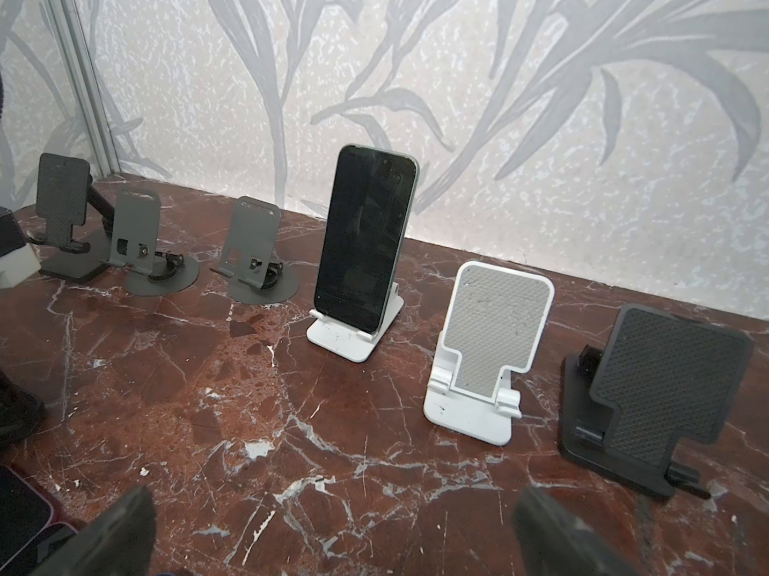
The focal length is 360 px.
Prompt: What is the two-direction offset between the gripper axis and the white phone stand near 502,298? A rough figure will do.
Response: It's 12 cm to the right and 3 cm down.

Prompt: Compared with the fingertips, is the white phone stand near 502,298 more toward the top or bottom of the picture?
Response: The white phone stand near 502,298 is nearer the top of the picture than the fingertips.

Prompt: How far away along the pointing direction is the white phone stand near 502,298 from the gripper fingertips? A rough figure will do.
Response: Still 18 cm.

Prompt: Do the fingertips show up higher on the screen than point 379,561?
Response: Yes.

